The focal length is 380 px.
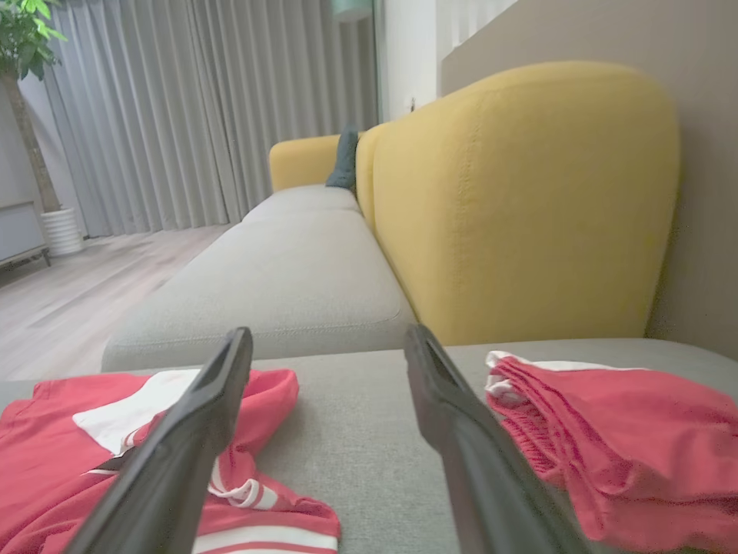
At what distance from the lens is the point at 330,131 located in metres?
3.651

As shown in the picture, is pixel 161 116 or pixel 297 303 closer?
pixel 297 303

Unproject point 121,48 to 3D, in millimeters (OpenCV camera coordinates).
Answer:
(-2192, -2041, 3225)

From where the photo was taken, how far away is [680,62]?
547 mm

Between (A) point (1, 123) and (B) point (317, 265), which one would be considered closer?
(B) point (317, 265)

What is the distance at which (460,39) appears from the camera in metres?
1.652

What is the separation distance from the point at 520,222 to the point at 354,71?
11.461 ft

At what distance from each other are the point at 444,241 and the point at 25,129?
3.750m

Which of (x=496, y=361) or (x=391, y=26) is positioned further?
(x=391, y=26)

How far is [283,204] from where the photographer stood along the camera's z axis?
77.38 inches

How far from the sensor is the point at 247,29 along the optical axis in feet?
10.971

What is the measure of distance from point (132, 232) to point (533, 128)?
4.178 metres

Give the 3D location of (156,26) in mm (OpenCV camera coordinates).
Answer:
(-1853, -2196, 3229)

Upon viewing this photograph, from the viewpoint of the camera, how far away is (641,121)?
49.6 cm

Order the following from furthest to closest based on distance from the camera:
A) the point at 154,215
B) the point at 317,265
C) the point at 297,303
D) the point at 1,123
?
the point at 154,215 → the point at 1,123 → the point at 317,265 → the point at 297,303

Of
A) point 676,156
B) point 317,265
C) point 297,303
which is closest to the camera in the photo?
point 676,156

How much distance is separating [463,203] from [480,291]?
0.403ft

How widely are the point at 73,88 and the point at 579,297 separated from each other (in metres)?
4.388

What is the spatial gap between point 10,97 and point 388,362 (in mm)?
3841

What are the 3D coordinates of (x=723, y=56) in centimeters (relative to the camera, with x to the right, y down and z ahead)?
(41.5, -25.8, 48.7)

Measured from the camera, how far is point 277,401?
0.906 feet

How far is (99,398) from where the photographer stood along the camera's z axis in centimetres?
35.5

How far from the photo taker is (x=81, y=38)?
10.309 feet
